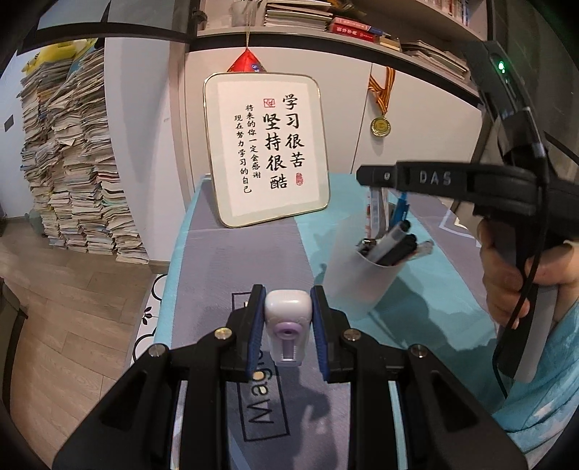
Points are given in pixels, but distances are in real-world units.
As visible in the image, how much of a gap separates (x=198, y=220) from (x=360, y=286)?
264mm

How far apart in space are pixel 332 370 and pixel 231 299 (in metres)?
0.191

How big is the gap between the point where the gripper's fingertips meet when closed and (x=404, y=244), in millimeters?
85

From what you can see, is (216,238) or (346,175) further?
(346,175)

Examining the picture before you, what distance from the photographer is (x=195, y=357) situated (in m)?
0.061

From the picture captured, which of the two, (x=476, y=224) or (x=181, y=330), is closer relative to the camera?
(x=181, y=330)

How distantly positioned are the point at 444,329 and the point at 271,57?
678 millimetres

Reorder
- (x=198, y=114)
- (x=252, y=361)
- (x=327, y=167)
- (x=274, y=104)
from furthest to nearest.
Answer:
(x=198, y=114), (x=327, y=167), (x=274, y=104), (x=252, y=361)

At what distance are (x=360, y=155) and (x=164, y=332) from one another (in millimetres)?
690

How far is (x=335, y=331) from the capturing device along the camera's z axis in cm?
8.1

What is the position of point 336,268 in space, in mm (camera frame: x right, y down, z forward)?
(43, 31, 208)

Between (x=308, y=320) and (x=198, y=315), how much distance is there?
0.159 m

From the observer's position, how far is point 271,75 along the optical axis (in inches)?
11.28

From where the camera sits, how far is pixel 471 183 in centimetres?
7.2

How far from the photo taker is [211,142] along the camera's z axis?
0.280 m

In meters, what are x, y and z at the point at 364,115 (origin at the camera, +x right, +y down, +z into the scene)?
(0.221, -0.360, 0.568)

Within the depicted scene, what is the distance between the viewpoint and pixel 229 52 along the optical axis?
418 mm

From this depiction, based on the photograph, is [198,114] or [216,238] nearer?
[216,238]

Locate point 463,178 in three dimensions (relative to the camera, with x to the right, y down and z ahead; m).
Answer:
(0.077, -0.026, 0.075)

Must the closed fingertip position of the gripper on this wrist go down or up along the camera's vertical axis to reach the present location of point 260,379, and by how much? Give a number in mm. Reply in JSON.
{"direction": "down", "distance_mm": 96}

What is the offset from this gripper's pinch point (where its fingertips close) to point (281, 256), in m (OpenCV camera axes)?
(-0.012, -0.008, 0.166)

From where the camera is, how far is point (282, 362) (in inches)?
5.16

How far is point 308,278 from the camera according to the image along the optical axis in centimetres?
27.2

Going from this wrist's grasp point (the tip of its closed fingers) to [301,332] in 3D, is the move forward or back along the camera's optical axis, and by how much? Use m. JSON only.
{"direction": "back", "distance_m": 0.021}

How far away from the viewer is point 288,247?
1.020 feet

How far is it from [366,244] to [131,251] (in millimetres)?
1064

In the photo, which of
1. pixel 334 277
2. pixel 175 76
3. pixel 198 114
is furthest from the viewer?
pixel 198 114
